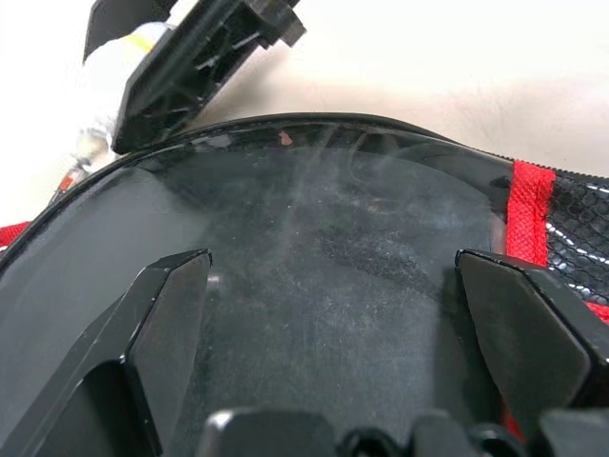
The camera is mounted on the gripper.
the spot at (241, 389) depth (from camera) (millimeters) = 92
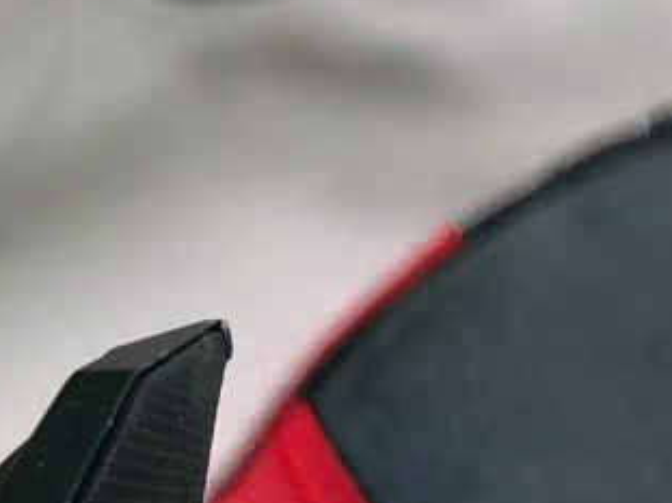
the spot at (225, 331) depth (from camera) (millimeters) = 107
